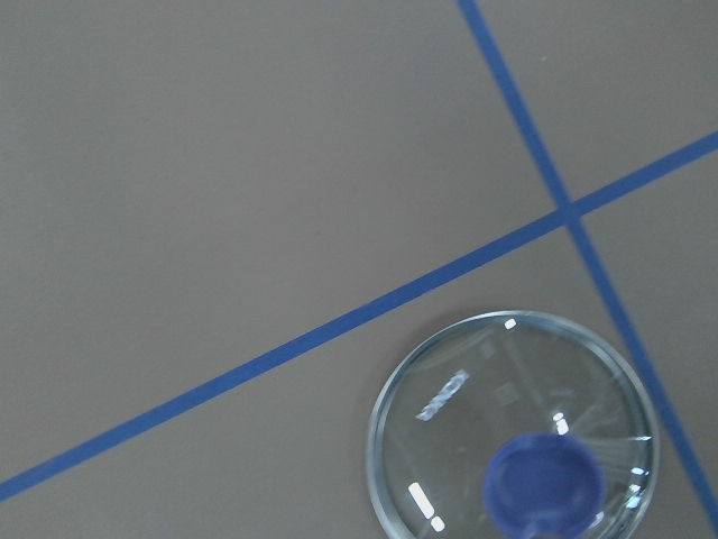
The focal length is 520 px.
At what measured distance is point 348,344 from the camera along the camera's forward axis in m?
0.31

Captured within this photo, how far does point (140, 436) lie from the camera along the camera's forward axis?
310 millimetres

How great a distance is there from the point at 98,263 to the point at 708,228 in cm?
36.4

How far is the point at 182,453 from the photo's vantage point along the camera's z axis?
0.31 metres

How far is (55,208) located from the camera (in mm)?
302

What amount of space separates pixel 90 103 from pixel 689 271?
1.205ft

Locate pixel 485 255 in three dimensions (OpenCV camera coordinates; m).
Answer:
(0.075, -0.010, 0.310)

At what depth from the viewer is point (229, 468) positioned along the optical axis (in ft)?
1.02

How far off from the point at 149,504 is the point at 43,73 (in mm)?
261

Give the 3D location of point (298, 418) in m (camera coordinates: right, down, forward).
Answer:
(-0.036, 0.088, 0.312)

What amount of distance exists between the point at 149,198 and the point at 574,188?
0.821ft

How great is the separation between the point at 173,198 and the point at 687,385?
1.076ft

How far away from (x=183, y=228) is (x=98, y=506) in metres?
0.17

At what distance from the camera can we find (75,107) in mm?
300

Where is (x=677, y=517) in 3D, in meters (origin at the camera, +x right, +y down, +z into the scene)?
(0.196, 0.151, 0.319)

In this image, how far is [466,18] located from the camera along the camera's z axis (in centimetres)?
30.3

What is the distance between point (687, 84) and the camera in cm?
30.8

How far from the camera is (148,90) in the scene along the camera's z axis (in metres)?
0.30
